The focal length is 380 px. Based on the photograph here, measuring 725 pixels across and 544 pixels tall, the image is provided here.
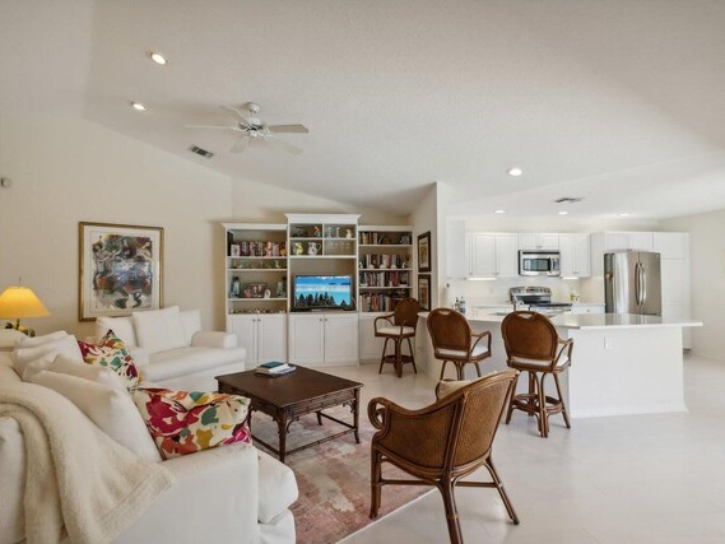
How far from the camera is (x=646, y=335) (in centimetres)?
359

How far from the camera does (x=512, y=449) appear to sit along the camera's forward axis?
114 inches

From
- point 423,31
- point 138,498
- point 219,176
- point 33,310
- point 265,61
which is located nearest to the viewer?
point 138,498

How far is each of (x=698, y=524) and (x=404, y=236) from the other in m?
4.73

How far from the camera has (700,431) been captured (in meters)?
3.15

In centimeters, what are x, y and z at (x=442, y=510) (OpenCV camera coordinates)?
(46, 137, 218)

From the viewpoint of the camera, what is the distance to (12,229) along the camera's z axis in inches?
179

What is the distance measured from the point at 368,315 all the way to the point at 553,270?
10.6ft

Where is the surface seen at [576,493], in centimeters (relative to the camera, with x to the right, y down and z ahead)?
(130, 135, 228)

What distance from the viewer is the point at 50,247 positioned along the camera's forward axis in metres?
4.76

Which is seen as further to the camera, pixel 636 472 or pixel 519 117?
pixel 519 117

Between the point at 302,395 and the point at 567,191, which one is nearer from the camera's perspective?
the point at 302,395

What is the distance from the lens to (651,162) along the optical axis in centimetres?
374

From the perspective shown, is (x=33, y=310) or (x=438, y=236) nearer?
(x=33, y=310)

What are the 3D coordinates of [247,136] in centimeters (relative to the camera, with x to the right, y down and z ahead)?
(-107, -126, 361)

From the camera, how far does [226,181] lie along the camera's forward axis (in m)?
5.98

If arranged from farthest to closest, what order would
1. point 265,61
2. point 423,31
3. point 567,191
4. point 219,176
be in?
point 219,176 > point 567,191 > point 265,61 > point 423,31

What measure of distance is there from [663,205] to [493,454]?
503 cm

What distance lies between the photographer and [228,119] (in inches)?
163

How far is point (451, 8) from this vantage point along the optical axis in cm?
220

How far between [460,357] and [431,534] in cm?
189

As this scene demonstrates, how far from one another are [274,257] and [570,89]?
4.37m

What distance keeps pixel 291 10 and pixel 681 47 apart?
2414 mm
